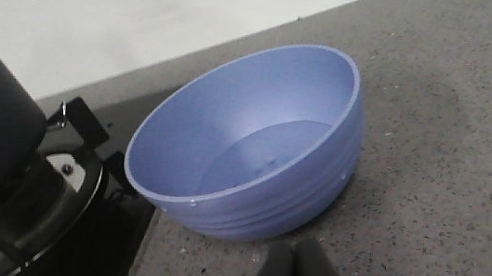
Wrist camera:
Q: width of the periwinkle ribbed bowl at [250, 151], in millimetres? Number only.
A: 119
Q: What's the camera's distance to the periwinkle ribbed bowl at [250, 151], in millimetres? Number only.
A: 338
